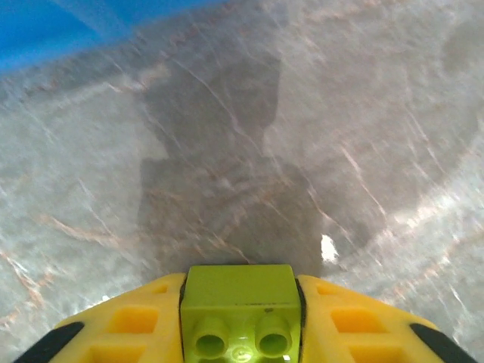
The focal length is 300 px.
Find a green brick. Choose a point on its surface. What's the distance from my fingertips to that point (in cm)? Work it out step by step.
Where the fingertips would meet: pixel (246, 290), depth ≈ 9.3 cm
Green brick: pixel (240, 310), depth ≈ 7.5 cm
Ahead = object depth - fingertip depth = 7.5 - 9.3 = -1.8 cm
Right of the fingertips ≈ -0.1 cm
Down from the fingertips ≈ -0.2 cm
Distance = √(ahead² + right² + down²) = √((-1.8)² + (-0.1)² + (-0.2)²) = 1.8 cm
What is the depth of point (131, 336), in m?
0.058
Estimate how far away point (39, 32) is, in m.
0.072
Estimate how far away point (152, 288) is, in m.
0.081
